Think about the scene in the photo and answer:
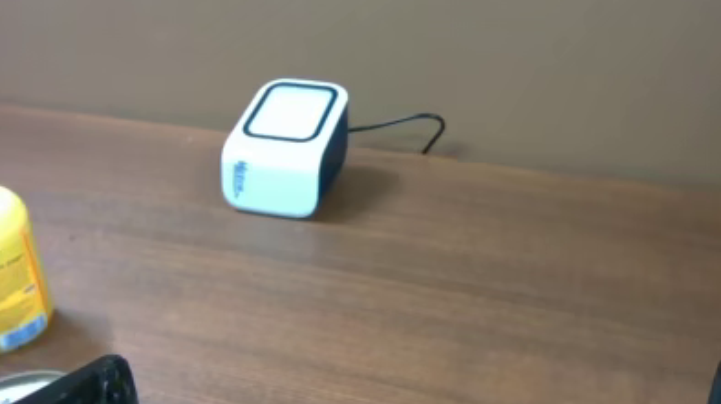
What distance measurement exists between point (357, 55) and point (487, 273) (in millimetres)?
299

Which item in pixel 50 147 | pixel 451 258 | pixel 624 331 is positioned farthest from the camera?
pixel 50 147

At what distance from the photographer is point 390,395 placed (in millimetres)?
348

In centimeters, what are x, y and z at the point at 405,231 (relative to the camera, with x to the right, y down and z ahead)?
(4.0, 2.5, 51.1)

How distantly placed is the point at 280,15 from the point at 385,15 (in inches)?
4.61

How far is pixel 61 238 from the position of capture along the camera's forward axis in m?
0.509

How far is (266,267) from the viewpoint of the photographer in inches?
18.30

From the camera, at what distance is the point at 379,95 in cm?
65.1

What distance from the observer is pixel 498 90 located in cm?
60.7

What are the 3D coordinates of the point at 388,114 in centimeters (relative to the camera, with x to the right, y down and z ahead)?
(3.3, -9.8, 65.7)

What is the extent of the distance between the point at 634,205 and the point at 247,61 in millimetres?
442

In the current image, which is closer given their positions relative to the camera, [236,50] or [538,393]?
[538,393]

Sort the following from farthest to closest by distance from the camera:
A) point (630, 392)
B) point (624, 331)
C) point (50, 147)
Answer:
point (50, 147) > point (624, 331) > point (630, 392)

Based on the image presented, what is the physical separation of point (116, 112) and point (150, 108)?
0.165 feet

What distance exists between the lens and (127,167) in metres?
0.632

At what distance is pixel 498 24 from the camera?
0.577 m

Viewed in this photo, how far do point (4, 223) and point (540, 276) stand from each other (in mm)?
355

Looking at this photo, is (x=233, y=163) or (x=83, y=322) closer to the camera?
(x=83, y=322)

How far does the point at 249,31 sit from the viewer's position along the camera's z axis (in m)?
0.664

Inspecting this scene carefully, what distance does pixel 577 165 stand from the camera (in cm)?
61.7

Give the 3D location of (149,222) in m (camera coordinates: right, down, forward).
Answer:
(-0.179, 0.016, 0.531)

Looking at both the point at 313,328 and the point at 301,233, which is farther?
the point at 301,233

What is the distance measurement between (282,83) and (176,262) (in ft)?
0.672
